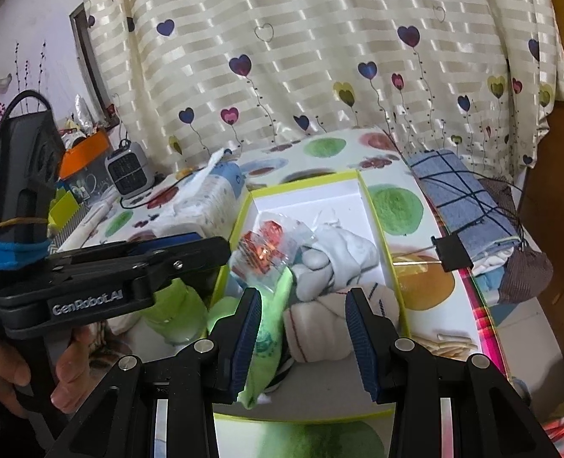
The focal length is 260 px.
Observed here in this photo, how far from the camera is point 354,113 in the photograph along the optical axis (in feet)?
2.11

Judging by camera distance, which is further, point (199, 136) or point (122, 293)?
point (199, 136)

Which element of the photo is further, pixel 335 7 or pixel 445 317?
pixel 335 7

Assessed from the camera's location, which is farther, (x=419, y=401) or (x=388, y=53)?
(x=388, y=53)

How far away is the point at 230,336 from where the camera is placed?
0.274 feet

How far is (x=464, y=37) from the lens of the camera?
1.400 feet

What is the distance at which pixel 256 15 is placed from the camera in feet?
1.58

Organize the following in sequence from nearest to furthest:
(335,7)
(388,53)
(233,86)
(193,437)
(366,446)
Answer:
(193,437) < (366,446) < (335,7) < (388,53) < (233,86)

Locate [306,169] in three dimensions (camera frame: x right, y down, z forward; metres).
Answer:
(0.042, -0.104, 0.444)

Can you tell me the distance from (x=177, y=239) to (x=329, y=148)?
0.38 m

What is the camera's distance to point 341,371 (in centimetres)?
16.9

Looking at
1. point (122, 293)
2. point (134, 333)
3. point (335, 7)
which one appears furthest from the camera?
point (335, 7)

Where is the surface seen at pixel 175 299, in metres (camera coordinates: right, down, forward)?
(-0.091, 0.060, 0.205)

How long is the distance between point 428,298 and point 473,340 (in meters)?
0.06

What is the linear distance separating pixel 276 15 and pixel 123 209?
0.61 meters

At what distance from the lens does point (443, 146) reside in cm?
65.0

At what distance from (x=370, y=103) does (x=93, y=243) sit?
2.494ft

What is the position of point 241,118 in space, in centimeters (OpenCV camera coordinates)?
(-11.6, -30.4, 67.3)

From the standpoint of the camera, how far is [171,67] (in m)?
0.57

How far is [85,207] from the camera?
713mm

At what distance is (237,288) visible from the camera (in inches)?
9.70

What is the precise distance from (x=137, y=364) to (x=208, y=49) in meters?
0.74

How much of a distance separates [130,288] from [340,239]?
6.25 inches
